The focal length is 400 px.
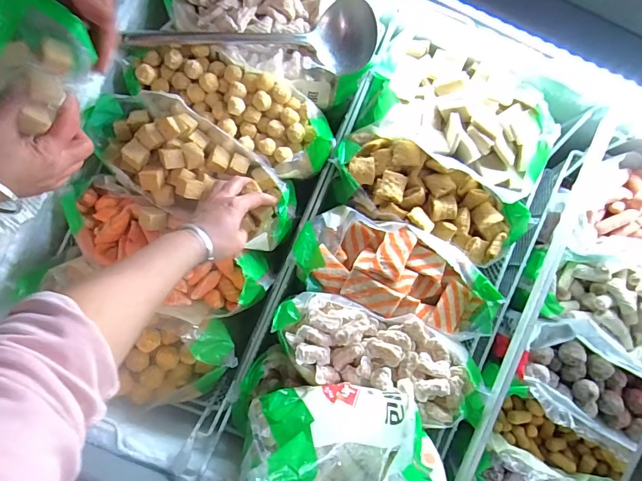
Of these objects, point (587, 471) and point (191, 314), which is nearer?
point (191, 314)

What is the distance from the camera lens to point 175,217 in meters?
0.54

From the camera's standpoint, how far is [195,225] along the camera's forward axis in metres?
0.47

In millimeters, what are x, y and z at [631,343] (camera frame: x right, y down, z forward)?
(448, 149, 583)

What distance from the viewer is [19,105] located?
0.37 meters

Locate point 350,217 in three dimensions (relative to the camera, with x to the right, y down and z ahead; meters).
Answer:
(0.041, -0.032, 0.559)

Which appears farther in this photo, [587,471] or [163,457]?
[587,471]

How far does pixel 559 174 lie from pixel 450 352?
0.35 m

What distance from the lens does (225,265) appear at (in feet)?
1.83

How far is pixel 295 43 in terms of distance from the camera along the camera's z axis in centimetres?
55.6

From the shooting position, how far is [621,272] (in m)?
0.58

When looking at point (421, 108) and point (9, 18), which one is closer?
point (9, 18)

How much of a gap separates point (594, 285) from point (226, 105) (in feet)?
1.94

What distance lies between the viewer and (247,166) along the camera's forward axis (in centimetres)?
55.7

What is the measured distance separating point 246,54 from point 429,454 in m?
0.57

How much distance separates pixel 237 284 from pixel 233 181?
0.14 meters

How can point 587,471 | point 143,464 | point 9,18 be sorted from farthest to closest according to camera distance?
point 587,471 > point 143,464 > point 9,18

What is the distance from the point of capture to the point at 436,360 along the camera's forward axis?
1.806ft

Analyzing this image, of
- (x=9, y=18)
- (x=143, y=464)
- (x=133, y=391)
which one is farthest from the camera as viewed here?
(x=133, y=391)

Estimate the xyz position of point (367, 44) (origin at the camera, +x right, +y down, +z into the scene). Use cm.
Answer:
(6.0, -25.5, 52.4)

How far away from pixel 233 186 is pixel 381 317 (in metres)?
0.26

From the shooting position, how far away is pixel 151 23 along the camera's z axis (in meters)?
0.57

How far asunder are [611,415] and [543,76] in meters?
0.50
